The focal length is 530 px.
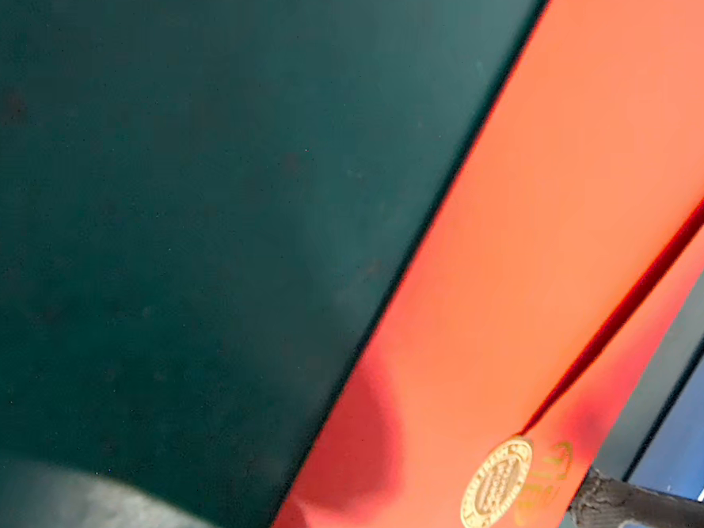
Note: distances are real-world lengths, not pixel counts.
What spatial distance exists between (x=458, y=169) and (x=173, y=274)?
0.154 ft

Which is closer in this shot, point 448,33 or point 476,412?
point 448,33

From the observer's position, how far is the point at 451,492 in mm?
115

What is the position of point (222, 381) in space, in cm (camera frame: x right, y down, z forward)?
(-1.8, 1.5, 7.5)

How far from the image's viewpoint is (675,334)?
0.164 m

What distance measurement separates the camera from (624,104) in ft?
0.345

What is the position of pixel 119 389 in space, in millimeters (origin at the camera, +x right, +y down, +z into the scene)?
(-29, 15, 67)

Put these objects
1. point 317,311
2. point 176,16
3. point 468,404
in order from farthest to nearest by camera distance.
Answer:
1. point 468,404
2. point 317,311
3. point 176,16

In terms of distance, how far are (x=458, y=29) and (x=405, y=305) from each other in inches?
1.60

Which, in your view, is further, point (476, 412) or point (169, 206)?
point (476, 412)

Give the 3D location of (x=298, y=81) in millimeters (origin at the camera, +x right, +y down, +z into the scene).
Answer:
(-7, -21, 67)

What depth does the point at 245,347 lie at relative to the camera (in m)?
0.075

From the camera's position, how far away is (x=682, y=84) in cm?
11.5

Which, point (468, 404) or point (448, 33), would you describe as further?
point (468, 404)

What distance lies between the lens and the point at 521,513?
139mm

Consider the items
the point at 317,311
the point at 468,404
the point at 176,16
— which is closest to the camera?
the point at 176,16

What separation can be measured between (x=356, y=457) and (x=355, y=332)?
2.4 cm

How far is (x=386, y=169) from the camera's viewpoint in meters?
0.079

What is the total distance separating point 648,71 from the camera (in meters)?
0.106

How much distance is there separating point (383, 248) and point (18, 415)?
0.169ft

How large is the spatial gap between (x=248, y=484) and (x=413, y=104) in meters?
0.060

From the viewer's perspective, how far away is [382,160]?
0.255 ft

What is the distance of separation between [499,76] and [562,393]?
0.078 m
